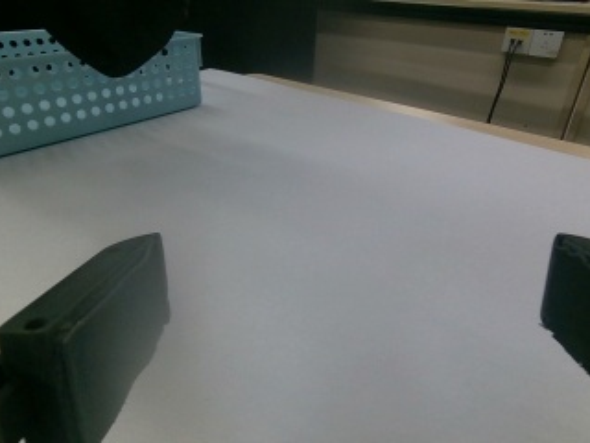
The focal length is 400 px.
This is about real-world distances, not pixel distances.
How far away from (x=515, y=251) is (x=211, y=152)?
27.9 centimetres

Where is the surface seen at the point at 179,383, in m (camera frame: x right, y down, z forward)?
(-0.050, 0.071, 0.179)

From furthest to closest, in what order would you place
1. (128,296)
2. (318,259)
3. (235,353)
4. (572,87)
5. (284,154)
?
(572,87)
(284,154)
(318,259)
(235,353)
(128,296)

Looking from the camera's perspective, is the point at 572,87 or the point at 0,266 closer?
the point at 0,266

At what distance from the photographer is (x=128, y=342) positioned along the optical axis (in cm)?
7.5

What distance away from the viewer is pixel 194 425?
0.162 meters

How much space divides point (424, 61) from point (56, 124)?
1.393 m

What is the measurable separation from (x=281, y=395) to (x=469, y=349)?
0.300 ft

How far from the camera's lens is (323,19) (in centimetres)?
166.0

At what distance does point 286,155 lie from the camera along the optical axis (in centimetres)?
38.4

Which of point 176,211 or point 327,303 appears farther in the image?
point 176,211

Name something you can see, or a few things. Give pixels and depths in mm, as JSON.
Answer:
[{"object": "blue basket", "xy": [39, 87], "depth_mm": 378}]

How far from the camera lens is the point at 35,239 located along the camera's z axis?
0.906 ft

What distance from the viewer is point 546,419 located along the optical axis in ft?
0.513

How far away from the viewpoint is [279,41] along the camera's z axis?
1.320 metres

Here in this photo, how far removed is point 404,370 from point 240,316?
8.6 centimetres

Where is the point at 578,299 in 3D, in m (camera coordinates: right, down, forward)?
(0.056, 0.015, 0.075)

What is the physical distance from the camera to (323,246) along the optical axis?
260 mm
